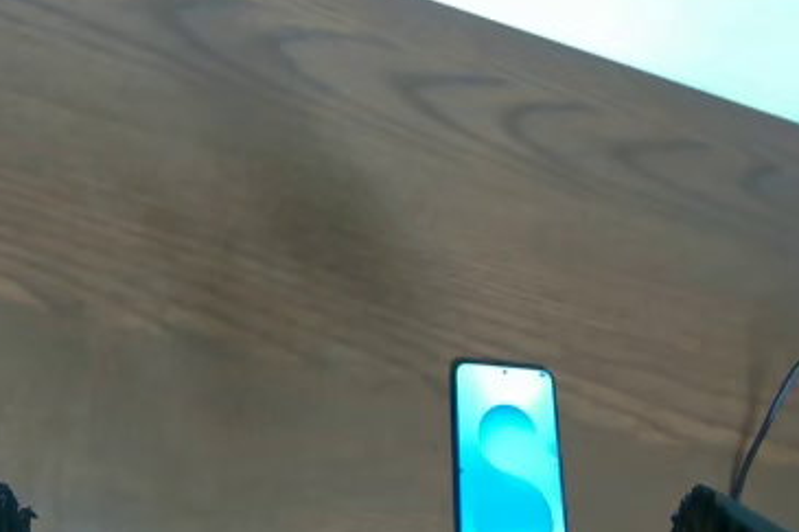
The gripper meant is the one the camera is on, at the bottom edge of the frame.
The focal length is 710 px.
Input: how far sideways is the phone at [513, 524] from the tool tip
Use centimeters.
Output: right by 10.1 centimeters
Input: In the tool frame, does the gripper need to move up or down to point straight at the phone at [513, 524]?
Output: down
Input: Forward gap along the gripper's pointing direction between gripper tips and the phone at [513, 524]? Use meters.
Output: 0.265 meters
